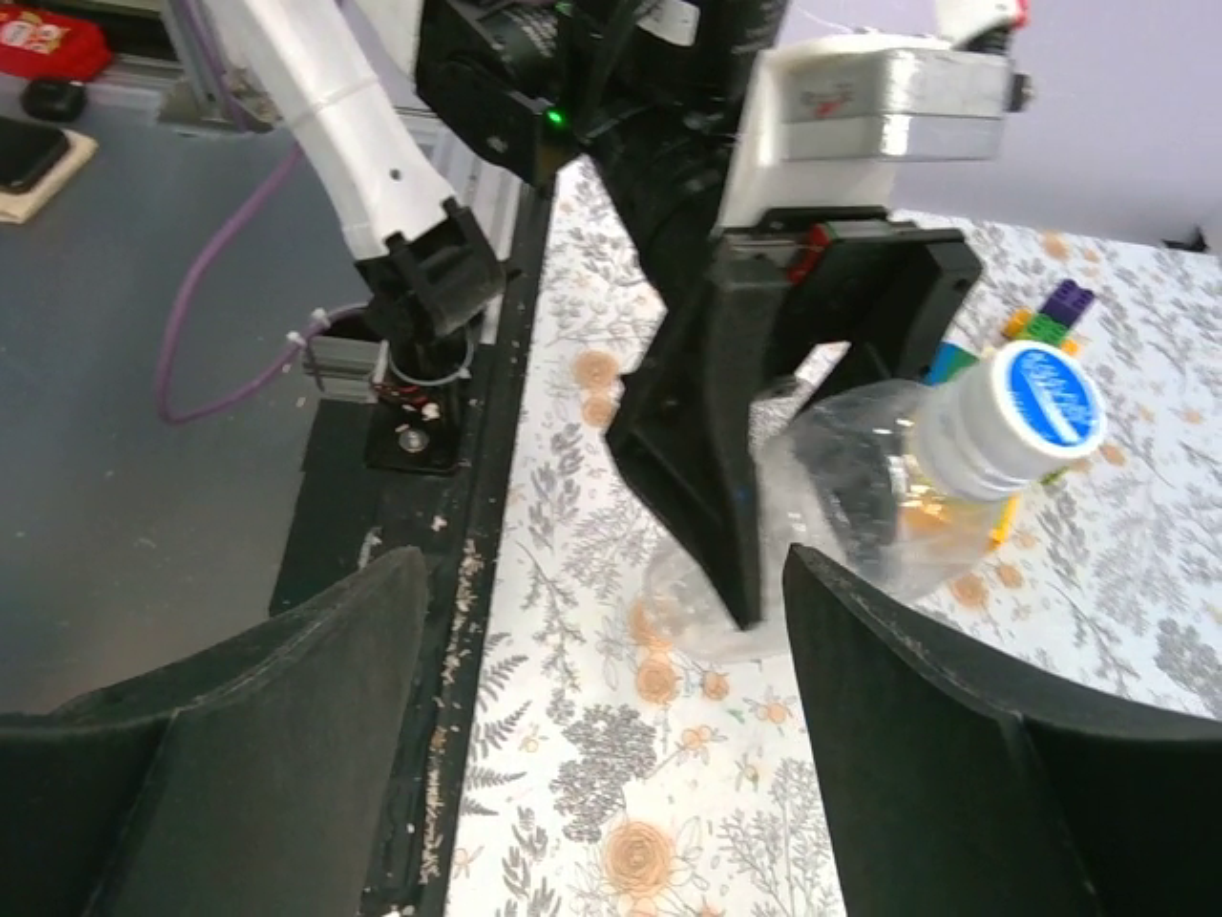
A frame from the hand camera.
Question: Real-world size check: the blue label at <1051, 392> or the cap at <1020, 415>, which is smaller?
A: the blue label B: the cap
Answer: A: the blue label

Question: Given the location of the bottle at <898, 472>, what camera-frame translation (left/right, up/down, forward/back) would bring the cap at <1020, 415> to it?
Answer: Left: 1.4 cm, then down: 1.2 cm, then forward: 3.2 cm

